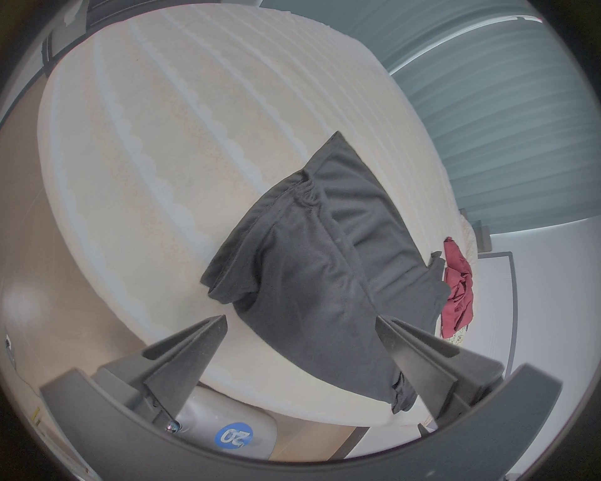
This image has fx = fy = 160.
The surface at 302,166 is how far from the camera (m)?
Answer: about 0.182 metres
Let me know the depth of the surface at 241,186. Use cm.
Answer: about 14.2 centimetres
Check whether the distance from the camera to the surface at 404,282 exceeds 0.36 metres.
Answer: no
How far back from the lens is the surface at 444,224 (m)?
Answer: about 0.552 metres
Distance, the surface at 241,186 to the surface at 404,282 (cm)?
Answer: about 31.4 centimetres
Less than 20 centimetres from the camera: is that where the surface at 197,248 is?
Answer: yes
